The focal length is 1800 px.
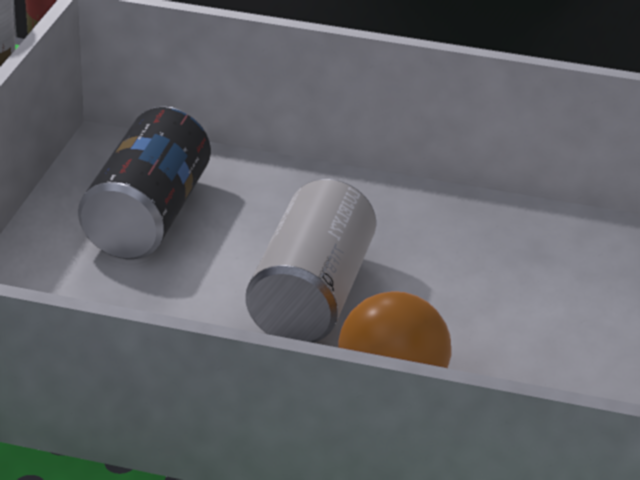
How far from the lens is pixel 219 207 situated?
4.563ft

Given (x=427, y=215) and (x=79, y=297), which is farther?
(x=427, y=215)

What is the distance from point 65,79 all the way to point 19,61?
101 millimetres

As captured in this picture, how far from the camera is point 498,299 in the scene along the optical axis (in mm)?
1304

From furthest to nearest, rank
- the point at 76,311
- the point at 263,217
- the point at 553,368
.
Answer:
the point at 263,217, the point at 553,368, the point at 76,311

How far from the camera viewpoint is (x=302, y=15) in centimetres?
349.3

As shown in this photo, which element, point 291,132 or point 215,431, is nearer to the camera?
point 215,431

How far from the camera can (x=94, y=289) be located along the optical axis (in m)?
1.298

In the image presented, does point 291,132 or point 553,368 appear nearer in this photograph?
point 553,368

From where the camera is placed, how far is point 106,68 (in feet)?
4.778

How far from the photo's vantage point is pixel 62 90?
4.688 ft

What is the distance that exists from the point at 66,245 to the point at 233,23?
0.722 feet

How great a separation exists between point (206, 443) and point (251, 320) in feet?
0.567

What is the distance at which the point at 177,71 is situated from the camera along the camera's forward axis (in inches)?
56.70

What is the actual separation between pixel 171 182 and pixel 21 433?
25.2 centimetres

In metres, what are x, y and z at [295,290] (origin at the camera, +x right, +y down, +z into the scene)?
(-0.017, 0.034, 1.221)

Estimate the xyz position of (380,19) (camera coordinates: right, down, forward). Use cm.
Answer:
(11.7, -42.8, 349.0)

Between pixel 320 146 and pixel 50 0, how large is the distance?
0.824ft

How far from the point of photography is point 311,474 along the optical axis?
43.63 inches

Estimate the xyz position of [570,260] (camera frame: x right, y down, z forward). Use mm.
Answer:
(188, 15, 1347)

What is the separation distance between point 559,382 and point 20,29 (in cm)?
235.6

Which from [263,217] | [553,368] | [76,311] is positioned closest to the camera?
[76,311]

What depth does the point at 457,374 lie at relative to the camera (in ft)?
3.427
